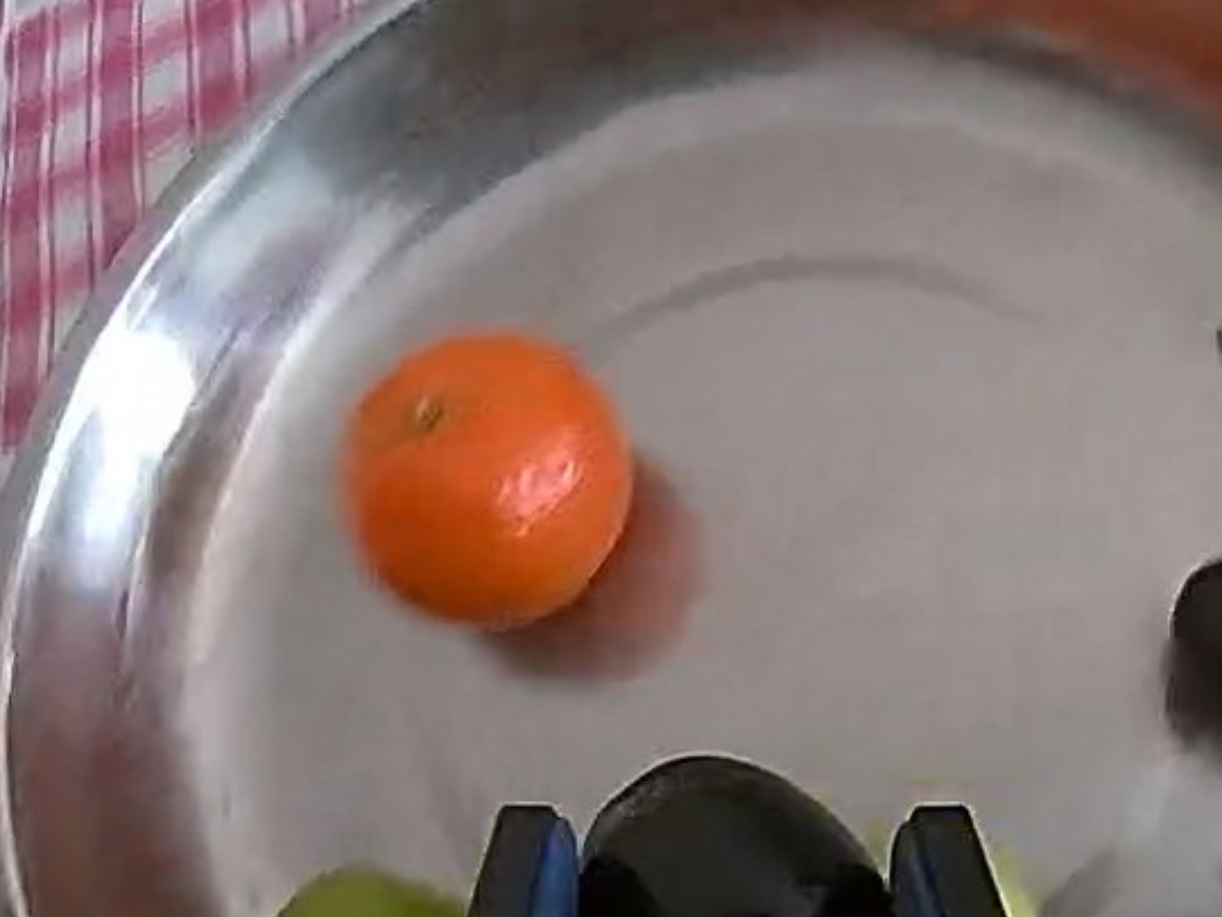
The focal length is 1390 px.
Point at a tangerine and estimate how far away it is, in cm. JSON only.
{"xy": [492, 474], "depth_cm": 17.7}
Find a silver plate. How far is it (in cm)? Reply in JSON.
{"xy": [895, 177], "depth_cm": 21.3}
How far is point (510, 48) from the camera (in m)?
0.221
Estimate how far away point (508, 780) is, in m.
0.195
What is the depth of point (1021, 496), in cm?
19.1
